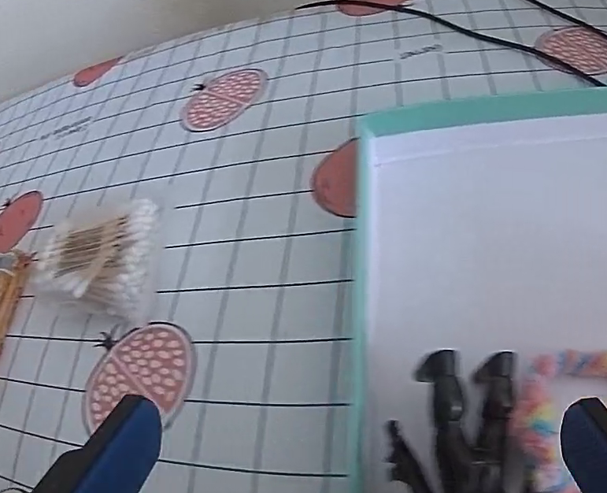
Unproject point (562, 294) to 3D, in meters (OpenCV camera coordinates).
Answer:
(0.107, 0.020, 0.181)

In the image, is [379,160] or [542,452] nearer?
[542,452]

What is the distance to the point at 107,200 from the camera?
0.318 metres

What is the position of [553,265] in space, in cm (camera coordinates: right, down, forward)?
(10.7, 0.8, 18.9)

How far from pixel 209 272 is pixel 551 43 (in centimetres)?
27.2

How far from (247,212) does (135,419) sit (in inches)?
7.13

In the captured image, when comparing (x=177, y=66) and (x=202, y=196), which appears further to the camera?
(x=177, y=66)

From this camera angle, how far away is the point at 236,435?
0.194 meters

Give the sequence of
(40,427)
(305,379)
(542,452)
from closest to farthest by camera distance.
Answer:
1. (542,452)
2. (305,379)
3. (40,427)

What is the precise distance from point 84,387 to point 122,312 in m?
0.047

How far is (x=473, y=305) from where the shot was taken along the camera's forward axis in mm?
192

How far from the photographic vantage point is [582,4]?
1.003 ft

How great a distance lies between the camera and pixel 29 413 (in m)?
0.233

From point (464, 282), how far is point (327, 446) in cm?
8.9

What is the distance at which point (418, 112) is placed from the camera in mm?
231

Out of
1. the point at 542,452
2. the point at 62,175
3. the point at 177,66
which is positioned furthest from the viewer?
the point at 177,66

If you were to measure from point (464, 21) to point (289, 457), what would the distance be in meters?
0.318

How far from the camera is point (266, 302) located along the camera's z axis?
22.9 cm

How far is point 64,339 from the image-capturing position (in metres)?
0.256

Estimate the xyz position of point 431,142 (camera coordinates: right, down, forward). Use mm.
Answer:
(65, -54, 240)

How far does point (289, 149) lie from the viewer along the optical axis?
290 mm

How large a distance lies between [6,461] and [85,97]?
13.62 inches
